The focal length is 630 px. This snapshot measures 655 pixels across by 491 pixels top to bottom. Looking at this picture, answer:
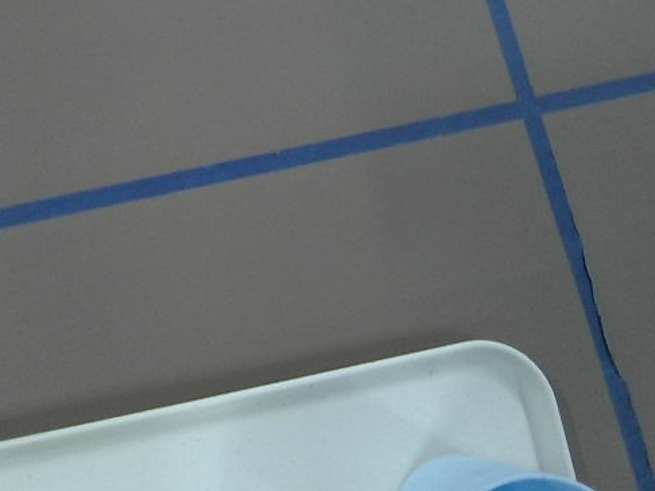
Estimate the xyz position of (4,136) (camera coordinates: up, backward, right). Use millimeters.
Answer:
(52, -288, -153)

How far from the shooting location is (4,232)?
28.3 centimetres

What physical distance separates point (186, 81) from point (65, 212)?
86mm

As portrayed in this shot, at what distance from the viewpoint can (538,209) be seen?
32.0cm

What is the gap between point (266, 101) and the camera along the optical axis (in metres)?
0.31

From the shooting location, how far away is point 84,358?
0.28 m

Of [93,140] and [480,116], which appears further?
[480,116]

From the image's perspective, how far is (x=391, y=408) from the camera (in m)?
0.29

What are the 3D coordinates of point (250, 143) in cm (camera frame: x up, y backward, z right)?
(5.0, -30.4, -3.8)

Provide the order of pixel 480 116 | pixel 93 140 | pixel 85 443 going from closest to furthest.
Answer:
pixel 85 443 → pixel 93 140 → pixel 480 116

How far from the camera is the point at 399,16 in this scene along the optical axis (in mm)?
323

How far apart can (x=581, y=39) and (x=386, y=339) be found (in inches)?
7.45

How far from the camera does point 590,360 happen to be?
1.026 ft

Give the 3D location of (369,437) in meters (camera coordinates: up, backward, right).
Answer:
(-0.088, -0.292, 0.019)

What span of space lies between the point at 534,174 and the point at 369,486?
171 millimetres

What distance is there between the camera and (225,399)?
10.95 inches

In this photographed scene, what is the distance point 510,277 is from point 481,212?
3.4 cm

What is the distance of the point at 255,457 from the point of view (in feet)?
0.93

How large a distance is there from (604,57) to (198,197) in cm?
22.4

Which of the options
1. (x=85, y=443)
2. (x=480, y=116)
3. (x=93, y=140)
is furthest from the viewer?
(x=480, y=116)

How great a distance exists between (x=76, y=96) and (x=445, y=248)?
0.19m

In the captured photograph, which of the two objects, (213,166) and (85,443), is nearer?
(85,443)
